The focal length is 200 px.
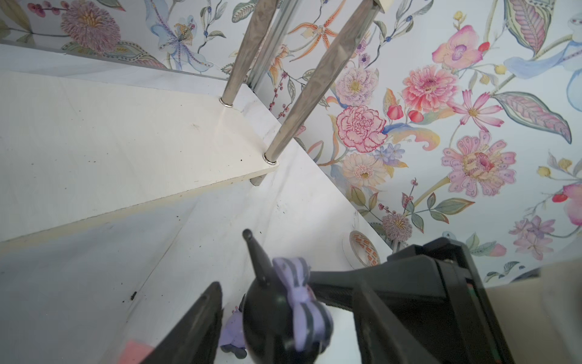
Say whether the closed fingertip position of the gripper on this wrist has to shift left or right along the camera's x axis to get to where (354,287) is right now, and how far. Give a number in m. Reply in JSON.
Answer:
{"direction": "right", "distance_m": 0.032}

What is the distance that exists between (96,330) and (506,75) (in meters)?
0.797

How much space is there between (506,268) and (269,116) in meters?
0.765

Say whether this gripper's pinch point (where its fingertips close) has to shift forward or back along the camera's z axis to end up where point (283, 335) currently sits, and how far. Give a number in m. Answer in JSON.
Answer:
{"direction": "back", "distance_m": 0.018}

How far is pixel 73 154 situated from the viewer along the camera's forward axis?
210mm

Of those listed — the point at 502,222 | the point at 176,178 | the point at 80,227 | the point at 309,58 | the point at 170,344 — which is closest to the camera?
the point at 170,344

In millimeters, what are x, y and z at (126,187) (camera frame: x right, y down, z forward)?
(-174, 11, 220)

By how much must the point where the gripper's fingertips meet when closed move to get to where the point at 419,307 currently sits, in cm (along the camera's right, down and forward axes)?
(6.4, 0.8, 0.4)

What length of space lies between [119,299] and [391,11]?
0.765 metres

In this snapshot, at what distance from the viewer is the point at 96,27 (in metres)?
0.413

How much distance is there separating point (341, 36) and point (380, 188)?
0.481 m

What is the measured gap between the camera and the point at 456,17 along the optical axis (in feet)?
1.567

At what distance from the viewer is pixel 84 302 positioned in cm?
19.6

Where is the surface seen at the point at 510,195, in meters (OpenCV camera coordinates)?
(0.539, 0.043, 0.495)

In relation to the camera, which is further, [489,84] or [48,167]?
[489,84]

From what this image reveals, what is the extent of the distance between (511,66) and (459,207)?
1.056 ft

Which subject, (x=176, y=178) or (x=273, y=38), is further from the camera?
(x=273, y=38)

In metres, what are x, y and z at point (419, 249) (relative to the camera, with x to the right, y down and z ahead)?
(0.080, 0.041, 0.124)

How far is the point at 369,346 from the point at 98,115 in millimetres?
345

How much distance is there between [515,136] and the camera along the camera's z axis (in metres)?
0.470

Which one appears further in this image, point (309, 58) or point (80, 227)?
point (309, 58)

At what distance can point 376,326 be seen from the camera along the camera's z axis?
71 mm

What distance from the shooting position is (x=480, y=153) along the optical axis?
0.507 metres

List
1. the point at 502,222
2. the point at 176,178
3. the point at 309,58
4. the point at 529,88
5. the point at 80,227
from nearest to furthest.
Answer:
1. the point at 80,227
2. the point at 176,178
3. the point at 529,88
4. the point at 502,222
5. the point at 309,58

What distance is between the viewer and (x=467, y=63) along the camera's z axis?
48.4 centimetres

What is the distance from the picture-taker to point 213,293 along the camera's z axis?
8.6 centimetres

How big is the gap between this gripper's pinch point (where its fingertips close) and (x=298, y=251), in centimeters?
30.6
